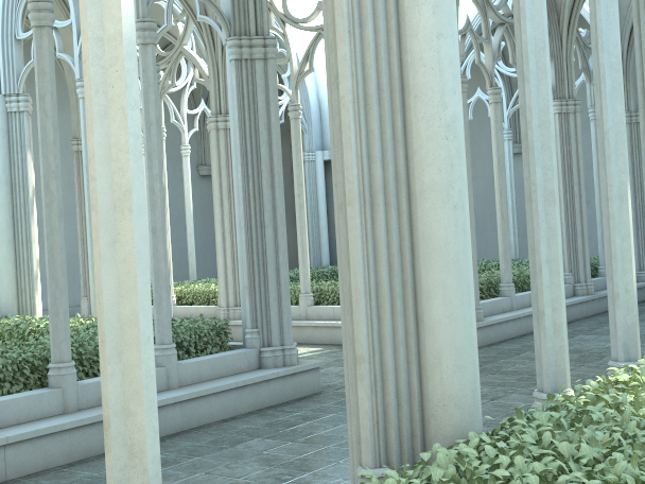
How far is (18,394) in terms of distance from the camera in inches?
317

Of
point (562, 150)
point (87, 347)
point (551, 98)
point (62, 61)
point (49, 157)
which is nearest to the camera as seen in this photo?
point (551, 98)

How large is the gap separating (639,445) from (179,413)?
6038mm

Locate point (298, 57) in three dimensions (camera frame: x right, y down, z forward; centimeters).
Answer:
(-65, -496, 2527)

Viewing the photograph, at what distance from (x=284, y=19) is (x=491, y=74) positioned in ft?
12.0

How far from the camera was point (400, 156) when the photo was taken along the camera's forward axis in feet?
13.4

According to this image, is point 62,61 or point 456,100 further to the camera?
point 62,61

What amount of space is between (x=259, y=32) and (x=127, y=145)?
7963mm

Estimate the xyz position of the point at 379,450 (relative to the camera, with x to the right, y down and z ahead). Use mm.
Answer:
(241, 891, 4056)

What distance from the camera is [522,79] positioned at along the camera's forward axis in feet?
18.5

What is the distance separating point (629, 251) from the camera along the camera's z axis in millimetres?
6636

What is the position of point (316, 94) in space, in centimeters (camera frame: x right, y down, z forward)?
(-17, -416, 2657)

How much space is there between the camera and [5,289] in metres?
13.2

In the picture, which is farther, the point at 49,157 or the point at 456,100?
the point at 49,157

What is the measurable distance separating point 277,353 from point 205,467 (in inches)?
120

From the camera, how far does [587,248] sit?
18010 millimetres

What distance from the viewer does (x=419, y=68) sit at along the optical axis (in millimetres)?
4056

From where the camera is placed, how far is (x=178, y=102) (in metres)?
27.6

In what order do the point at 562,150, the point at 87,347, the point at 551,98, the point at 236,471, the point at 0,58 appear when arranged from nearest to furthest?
the point at 551,98, the point at 236,471, the point at 87,347, the point at 0,58, the point at 562,150

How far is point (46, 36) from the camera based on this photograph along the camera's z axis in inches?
327

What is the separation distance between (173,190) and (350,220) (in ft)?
77.7

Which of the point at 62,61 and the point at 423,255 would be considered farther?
the point at 62,61

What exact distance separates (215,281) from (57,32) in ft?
30.1
